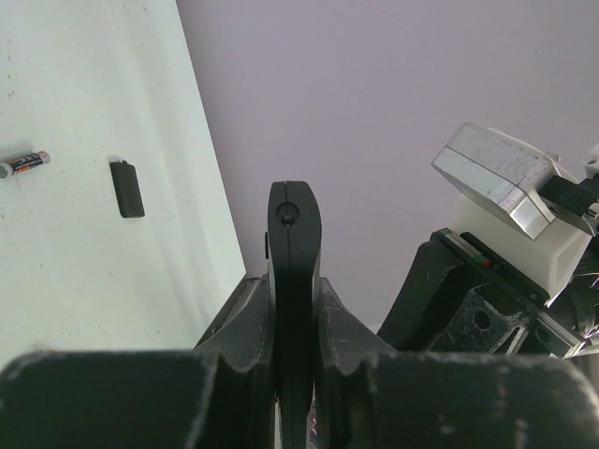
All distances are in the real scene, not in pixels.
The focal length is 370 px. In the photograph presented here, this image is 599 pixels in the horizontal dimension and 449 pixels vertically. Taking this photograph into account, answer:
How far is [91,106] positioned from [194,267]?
0.801 ft

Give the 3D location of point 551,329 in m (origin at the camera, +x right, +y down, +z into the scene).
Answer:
(0.102, 0.042, 0.149)

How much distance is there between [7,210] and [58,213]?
43 millimetres

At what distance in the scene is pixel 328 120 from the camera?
769 millimetres

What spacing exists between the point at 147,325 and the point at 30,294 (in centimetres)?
14.2

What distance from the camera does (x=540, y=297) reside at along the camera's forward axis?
0.506 ft

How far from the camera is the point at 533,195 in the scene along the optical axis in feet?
0.419

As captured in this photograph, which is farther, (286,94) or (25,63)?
(286,94)

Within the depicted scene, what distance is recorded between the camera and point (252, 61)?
2.470ft

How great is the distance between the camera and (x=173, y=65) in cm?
58.8

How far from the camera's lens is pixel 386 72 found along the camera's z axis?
745 millimetres

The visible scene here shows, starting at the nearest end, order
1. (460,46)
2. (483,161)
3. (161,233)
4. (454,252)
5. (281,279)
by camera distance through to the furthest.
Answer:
(281,279), (483,161), (454,252), (161,233), (460,46)

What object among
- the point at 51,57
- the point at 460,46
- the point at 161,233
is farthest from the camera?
the point at 460,46

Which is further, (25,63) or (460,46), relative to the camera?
(460,46)

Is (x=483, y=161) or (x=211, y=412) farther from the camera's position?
(x=483, y=161)

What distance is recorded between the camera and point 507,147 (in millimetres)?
134

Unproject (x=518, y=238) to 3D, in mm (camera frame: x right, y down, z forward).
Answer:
(94, 5, 159)

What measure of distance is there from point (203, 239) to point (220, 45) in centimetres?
43.7

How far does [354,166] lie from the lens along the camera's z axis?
2.575ft

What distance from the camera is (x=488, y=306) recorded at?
0.501 ft

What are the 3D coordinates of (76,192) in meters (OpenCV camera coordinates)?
(-0.187, -0.029, 0.298)

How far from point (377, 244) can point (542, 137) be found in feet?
1.334

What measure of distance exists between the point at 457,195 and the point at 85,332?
0.725 m
